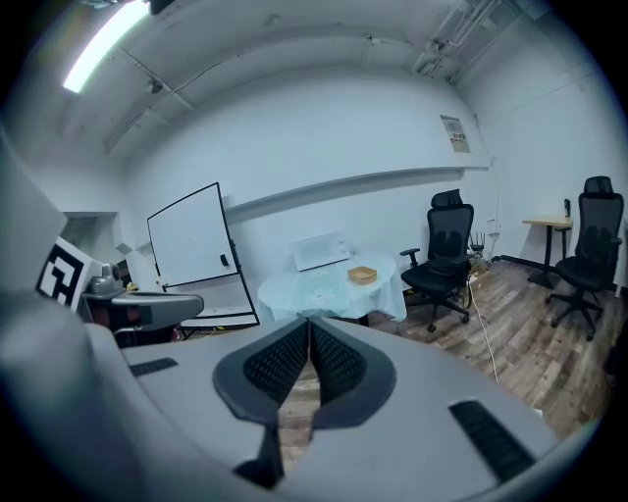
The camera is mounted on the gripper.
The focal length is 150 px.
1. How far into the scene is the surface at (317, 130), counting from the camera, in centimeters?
Estimated at 124.9 centimeters.
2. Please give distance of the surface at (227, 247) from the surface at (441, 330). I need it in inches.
About 81.7 inches apart.
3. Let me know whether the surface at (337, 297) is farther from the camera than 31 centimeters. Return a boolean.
true
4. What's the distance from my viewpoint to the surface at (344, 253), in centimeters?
Depth: 120.1 centimeters.
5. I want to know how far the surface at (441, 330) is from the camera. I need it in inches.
It's 37.6 inches away.
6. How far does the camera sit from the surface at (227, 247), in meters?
Its depth is about 1.267 meters.
